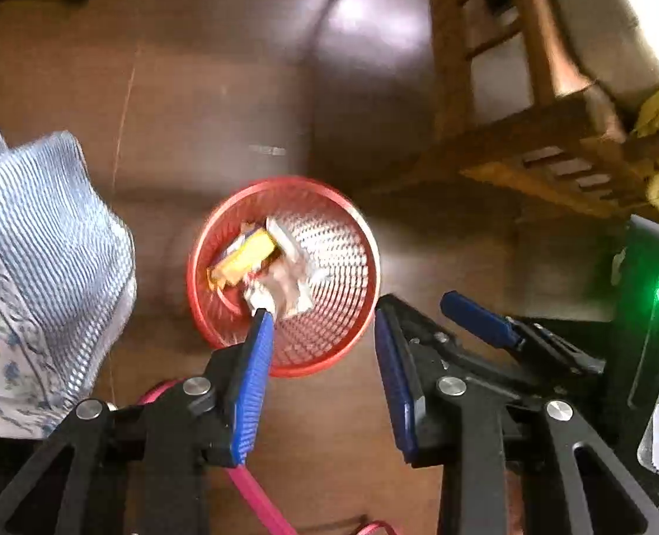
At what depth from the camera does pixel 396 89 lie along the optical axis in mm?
629

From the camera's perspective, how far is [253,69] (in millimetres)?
521

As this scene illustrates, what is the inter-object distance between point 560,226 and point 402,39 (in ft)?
2.058

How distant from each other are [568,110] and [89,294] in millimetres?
395

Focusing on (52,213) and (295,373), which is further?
(295,373)

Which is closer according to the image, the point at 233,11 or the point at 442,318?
the point at 233,11

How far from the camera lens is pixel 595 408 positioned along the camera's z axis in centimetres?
10.2

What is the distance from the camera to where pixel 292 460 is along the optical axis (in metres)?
0.565

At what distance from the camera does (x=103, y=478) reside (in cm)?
5.5

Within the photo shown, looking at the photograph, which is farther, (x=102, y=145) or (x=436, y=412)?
(x=102, y=145)

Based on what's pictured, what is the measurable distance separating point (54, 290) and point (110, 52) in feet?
1.480

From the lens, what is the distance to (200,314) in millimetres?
334

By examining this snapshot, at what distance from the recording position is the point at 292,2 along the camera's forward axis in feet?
1.774

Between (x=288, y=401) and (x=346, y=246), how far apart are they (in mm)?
292

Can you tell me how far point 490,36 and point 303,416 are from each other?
0.593m

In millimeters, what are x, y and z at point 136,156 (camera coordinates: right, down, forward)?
(-284, -157, 459)

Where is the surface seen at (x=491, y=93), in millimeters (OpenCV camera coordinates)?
(156, -161, 291)

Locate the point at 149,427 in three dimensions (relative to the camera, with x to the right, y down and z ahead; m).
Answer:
(-0.037, 0.035, 0.064)

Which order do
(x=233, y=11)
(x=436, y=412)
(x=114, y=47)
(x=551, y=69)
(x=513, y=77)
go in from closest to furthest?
(x=436, y=412) < (x=551, y=69) < (x=513, y=77) < (x=114, y=47) < (x=233, y=11)

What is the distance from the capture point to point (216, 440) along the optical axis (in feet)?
0.223

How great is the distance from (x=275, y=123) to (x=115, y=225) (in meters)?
0.313

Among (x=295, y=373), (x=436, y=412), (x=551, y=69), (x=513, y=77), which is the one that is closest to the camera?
(x=436, y=412)

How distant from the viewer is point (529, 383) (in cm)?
13.7
